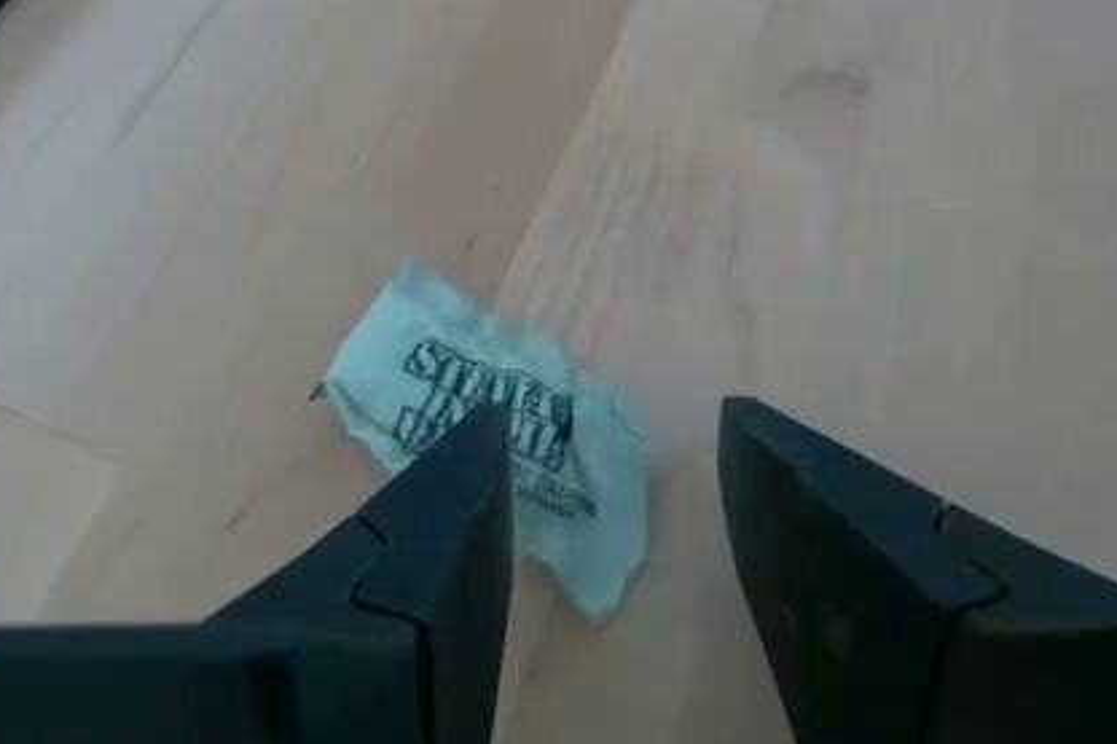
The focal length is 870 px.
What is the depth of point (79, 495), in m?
0.136
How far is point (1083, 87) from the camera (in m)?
0.134
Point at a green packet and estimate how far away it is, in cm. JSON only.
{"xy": [433, 358], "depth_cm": 12.6}
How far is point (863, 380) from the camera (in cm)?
11.8
